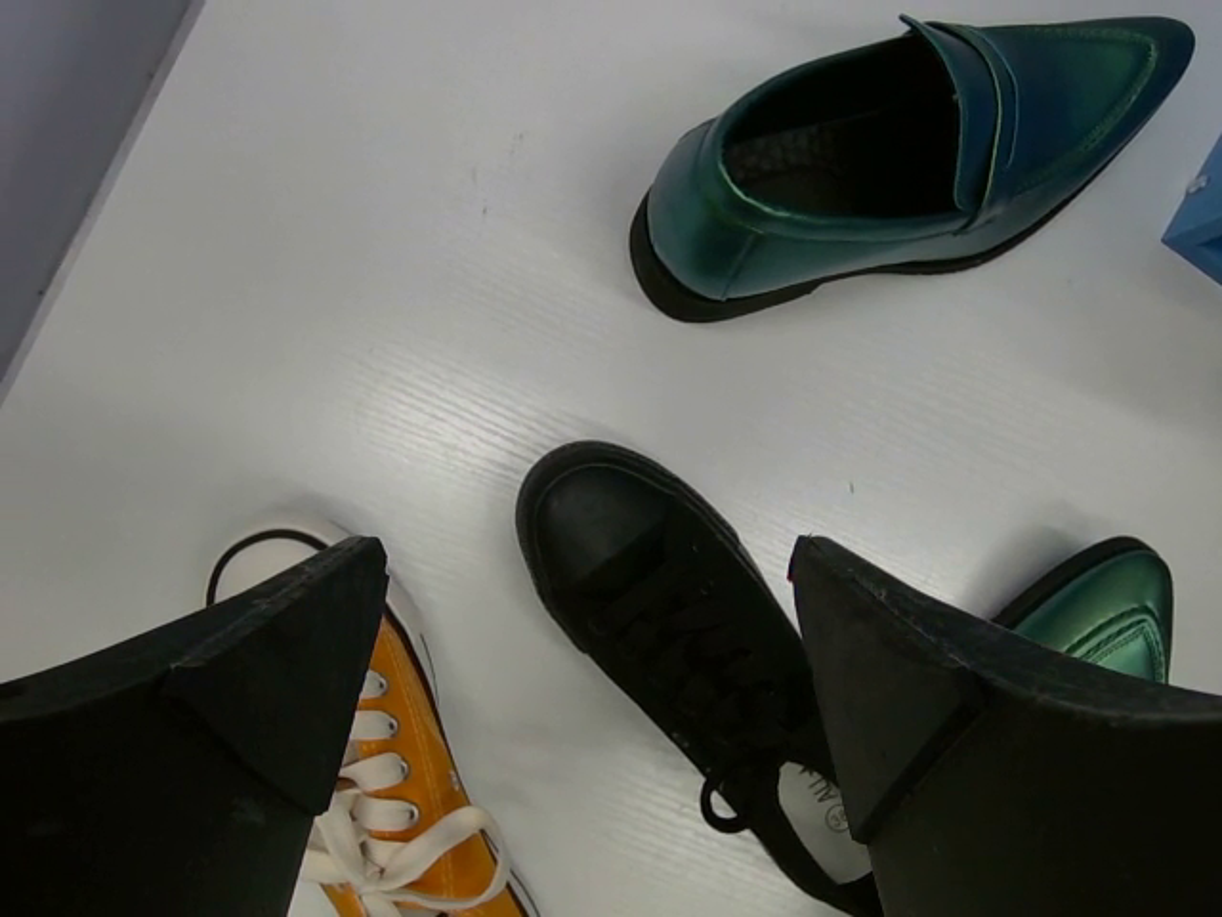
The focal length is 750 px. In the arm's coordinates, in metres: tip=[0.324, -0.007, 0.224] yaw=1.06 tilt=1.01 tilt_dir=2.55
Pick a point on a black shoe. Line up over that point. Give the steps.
Black shoe: pixel (646, 577)
Where the gripper would land: (551, 554)
Offset right in the picture ~ 0.039 m
Offset up in the picture ~ -0.010 m
Picture right, in the arm's axes = (cos(yaw), sin(yaw)) = (cos(1.06), sin(1.06)) = (0.489, 0.872)
Picture up, in the arm's axes = (-sin(yaw), cos(yaw)) = (-0.872, 0.489)
Move = offset right * picture right + offset up * picture up = 0.039 * (0.489, 0.872) + (-0.010) * (-0.872, 0.489) = (0.028, 0.029) m
Target = tip + move = (0.324, -0.007) + (0.028, 0.029) = (0.352, 0.022) m
Distance to move = sqrt(0.028**2 + 0.029**2) = 0.040 m
Already lined up (within 0.02 m)? 0.040 >= 0.02, so no
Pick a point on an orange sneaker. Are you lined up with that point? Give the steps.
Orange sneaker: pixel (401, 845)
Where the gripper would land: (551, 554)
Offset right in the picture ~ -0.057 m
Offset up in the picture ~ -0.107 m
Picture right, in the arm's axes = (cos(yaw), sin(yaw)) = (cos(1.06), sin(1.06)) = (0.489, 0.872)
Picture up, in the arm's axes = (-sin(yaw), cos(yaw)) = (-0.872, 0.489)
Move = offset right * picture right + offset up * picture up = -0.057 * (0.489, 0.872) + (-0.107) * (-0.872, 0.489) = (0.065, -0.102) m
Target = tip + move = (0.324, -0.007) + (0.065, -0.102) = (0.389, -0.109) m
Distance to move = sqrt(0.065**2 + (-0.102)**2) = 0.121 m
Lined up (within 0.02 m)? 0.121 >= 0.02, so no
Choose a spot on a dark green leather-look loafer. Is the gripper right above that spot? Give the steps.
Dark green leather-look loafer: pixel (909, 153)
Where the gripper would land: (551, 554)
Offset right in the picture ~ 0.161 m
Offset up in the picture ~ 0.180 m
Picture right, in the arm's axes = (cos(yaw), sin(yaw)) = (cos(1.06), sin(1.06)) = (0.489, 0.872)
Picture up, in the arm's axes = (-sin(yaw), cos(yaw)) = (-0.872, 0.489)
Move = offset right * picture right + offset up * picture up = 0.161 * (0.489, 0.872) + 0.180 * (-0.872, 0.489) = (-0.078, 0.228) m
Target = tip + move = (0.324, -0.007) + (-0.078, 0.228) = (0.246, 0.221) m
Distance to move = sqrt((-0.078)**2 + 0.228**2) = 0.241 m
Lined up (within 0.02 m)? 0.241 >= 0.02, so no
